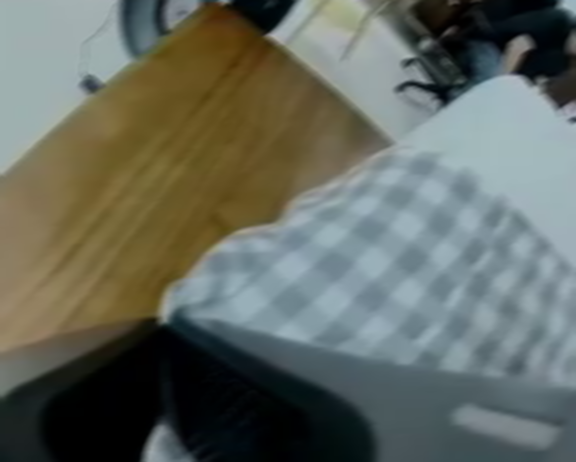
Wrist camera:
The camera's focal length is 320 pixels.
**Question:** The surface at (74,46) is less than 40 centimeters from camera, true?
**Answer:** Nope

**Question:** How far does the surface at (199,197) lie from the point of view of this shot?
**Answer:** About 28.8 centimeters

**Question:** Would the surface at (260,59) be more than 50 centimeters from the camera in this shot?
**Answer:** Nope

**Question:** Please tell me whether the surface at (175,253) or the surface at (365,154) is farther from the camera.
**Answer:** The surface at (365,154)

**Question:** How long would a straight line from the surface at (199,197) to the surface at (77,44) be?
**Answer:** About 107.7 centimeters

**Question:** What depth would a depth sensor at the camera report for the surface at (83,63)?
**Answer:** About 88.0 centimeters

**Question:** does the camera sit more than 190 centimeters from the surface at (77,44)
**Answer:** Nope

